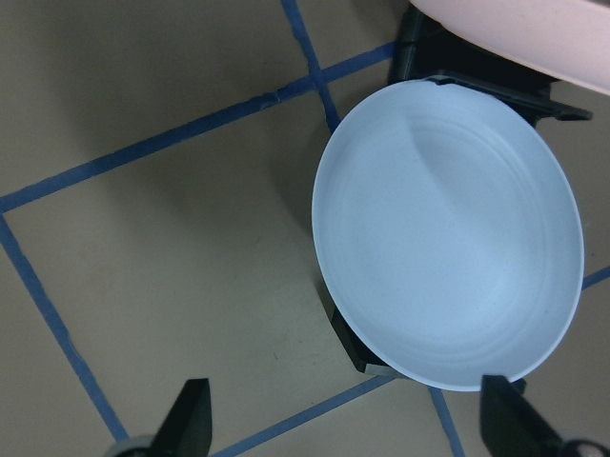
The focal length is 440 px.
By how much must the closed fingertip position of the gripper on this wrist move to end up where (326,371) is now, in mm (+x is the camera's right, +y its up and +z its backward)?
(2, -52, -182)

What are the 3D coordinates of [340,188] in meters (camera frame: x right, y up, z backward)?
(0.021, 0.027, -0.284)

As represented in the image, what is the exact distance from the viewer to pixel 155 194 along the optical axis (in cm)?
30.1

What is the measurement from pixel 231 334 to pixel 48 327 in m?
0.12

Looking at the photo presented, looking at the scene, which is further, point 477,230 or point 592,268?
point 592,268

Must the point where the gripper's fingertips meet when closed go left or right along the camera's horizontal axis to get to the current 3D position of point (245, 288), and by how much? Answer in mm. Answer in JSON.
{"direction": "left", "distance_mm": 58}

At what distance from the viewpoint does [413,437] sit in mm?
363

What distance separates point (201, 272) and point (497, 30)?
232 mm

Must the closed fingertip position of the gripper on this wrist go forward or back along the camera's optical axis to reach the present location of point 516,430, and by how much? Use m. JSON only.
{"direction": "back", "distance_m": 0.042}

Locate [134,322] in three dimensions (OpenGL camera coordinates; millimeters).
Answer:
(-122, -65, -311)

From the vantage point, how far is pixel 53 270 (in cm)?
29.6

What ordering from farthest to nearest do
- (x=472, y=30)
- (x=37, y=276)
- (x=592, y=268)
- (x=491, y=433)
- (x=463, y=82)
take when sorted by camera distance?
(x=592, y=268), (x=37, y=276), (x=463, y=82), (x=472, y=30), (x=491, y=433)

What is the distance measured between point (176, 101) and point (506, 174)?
234mm

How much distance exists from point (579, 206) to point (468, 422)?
0.662 ft

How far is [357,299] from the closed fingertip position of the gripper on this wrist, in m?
0.13

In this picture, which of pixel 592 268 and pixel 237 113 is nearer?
pixel 237 113

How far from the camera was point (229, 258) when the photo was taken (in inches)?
12.46

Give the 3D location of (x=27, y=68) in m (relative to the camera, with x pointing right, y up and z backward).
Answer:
(-0.175, 0.101, -0.275)

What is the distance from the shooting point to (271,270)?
0.32 metres

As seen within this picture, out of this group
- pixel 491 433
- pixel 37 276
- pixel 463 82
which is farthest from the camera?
pixel 37 276

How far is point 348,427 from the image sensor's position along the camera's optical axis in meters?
0.35

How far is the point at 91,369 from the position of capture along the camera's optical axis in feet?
1.02

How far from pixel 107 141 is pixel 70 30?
0.07 m

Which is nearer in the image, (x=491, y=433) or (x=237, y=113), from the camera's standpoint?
(x=491, y=433)

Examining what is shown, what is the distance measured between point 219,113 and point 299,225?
9.5 cm

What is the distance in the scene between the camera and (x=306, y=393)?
342 millimetres

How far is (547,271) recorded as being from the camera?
0.31m
